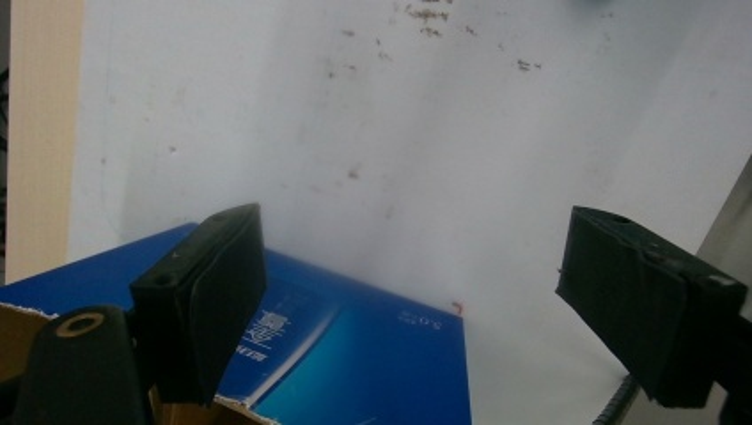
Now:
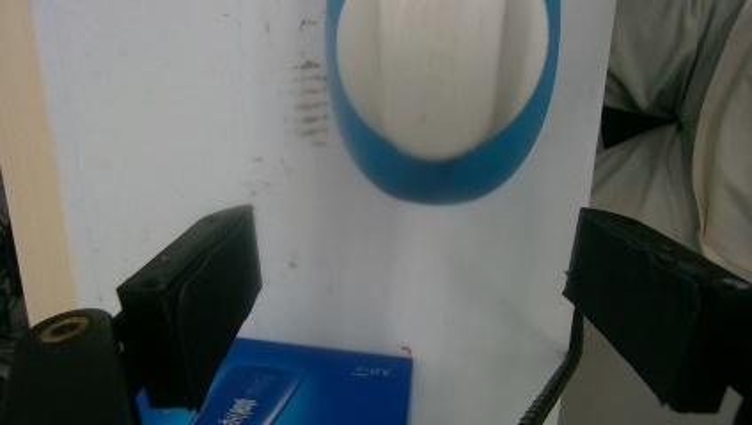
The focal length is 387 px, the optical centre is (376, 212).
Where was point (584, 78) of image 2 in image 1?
out of view
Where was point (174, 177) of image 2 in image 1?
[237, 34]
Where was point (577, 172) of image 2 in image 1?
[735, 146]
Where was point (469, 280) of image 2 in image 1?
[558, 244]
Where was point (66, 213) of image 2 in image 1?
[89, 47]
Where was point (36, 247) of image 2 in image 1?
[41, 82]
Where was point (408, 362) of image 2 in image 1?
[458, 320]
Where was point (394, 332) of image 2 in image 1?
[451, 283]
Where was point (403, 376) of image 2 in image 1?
[454, 333]
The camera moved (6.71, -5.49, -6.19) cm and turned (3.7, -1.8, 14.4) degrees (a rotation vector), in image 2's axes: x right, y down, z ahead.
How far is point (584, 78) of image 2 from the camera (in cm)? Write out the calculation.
Same point in image 1: out of view, so can't triangulate
Depth by eye ≈ 30.0 cm
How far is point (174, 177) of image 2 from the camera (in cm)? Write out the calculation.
Same point in image 1: (237, 34)
Lens distortion: small
Corrected for the turn = (237, 34) rotated by (-3.7, 1.8, -14.4) degrees = (218, 102)
Shift in y = 102 - 177 = -75 px
Pixels from centre = 102 - 212 = -110 px
Depth = (focal length × move down - pixels from centre × move ahead) / shift = (387 × (-5.49) - (-110) × (-6.19)) / (-75) = (-2124.63 - 680.9) / (-75) = -2805.53 / (-75) = 37.4 cm
